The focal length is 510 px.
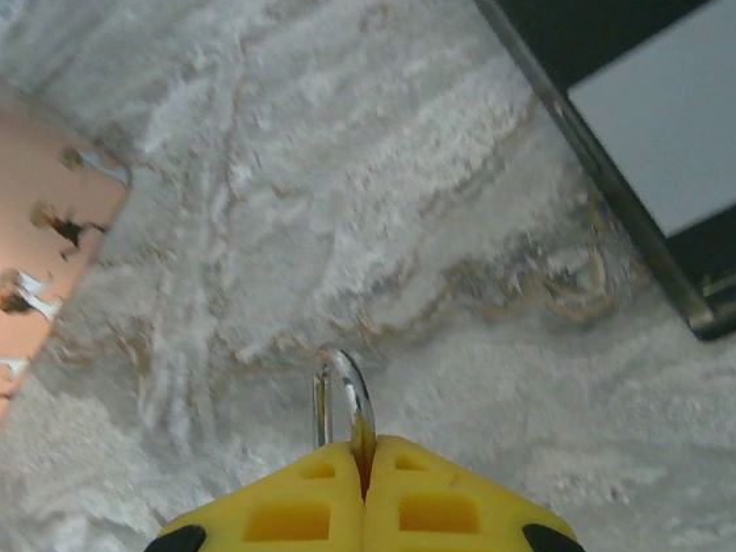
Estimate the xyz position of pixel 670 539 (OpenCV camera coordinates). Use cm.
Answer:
(7.2, 6.3, 12.2)

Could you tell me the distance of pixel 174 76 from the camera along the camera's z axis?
0.900 ft

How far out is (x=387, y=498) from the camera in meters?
0.070

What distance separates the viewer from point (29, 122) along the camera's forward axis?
22.6 centimetres

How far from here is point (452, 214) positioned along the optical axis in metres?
0.172

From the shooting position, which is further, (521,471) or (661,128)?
(521,471)

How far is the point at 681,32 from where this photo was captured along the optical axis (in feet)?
0.362

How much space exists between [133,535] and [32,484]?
0.081 metres

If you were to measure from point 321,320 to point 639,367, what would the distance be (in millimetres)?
103

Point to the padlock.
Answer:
(341, 400)

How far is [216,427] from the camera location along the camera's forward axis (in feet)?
0.653

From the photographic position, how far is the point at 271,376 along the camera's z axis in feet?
0.630

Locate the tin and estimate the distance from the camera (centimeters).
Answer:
(1, 250), 23.4 centimeters

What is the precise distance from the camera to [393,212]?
184 millimetres

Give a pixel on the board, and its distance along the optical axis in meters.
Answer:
[645, 91], 0.111 meters

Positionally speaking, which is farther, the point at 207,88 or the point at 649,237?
the point at 207,88

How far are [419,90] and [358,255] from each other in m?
0.066

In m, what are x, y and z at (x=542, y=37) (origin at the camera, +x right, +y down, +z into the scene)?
(0.043, -0.059, 0.127)

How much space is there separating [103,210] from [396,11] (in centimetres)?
17.5

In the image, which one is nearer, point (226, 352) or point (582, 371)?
point (582, 371)
